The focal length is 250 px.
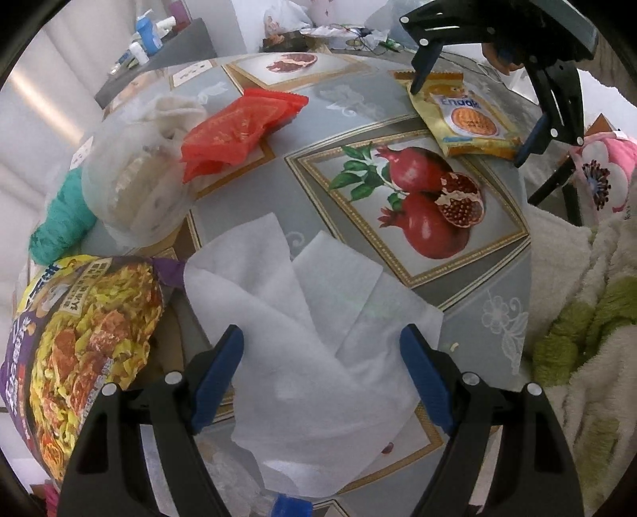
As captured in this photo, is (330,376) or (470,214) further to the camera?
(470,214)

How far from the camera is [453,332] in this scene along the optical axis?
11.8 centimetres

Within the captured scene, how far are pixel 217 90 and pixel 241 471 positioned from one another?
0.325 m

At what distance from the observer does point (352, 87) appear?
0.580 ft

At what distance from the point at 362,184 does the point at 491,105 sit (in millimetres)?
178

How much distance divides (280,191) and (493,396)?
0.153 m

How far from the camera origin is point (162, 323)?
130mm

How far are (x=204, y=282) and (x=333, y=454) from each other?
0.396 feet

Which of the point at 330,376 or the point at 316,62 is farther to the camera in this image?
the point at 316,62

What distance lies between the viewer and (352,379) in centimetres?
11.5

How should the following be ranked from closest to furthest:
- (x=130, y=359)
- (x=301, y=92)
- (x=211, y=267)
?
(x=130, y=359)
(x=211, y=267)
(x=301, y=92)

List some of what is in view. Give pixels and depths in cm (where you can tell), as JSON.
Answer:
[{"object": "crumpled white tissue", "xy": [314, 330], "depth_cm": 12.2}, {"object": "table", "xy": [470, 278], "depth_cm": 12.6}, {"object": "red wrapper", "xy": [238, 127], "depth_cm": 14.5}, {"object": "noodle pack", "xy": [80, 350]}]

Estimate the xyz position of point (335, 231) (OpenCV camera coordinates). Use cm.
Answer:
(0.9, -2.2, 13.8)

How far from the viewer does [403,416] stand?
108 mm

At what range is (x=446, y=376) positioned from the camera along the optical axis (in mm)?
73

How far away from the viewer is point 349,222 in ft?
0.458

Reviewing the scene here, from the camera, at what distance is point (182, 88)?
202 millimetres

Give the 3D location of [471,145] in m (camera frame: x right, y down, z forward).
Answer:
(0.114, -0.094, 0.142)
